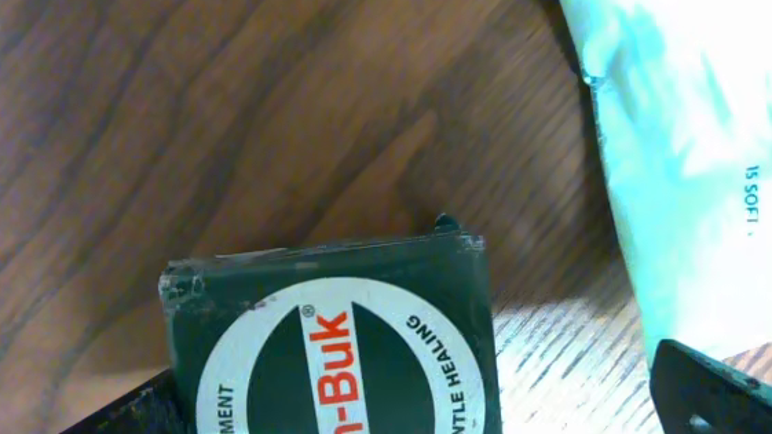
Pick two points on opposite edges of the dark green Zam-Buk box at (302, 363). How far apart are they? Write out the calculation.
Real size ~ 6.0 cm
Opposite edges: (176, 376), (493, 344)
Size in pixels = sqrt((493 - 176)**2 + (376 - 344)**2) = 319 px
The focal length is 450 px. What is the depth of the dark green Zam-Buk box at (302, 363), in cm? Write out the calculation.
Depth = focal length * real size / size in pixels = 450 * 6.0 / 319 = 8.5 cm
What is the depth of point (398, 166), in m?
0.11
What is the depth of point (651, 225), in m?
0.11
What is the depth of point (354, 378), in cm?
8.5
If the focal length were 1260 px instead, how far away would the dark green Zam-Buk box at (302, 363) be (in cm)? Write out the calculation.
Depth = focal length * real size / size in pixels = 1260 * 6.0 / 319 = 23.7 cm
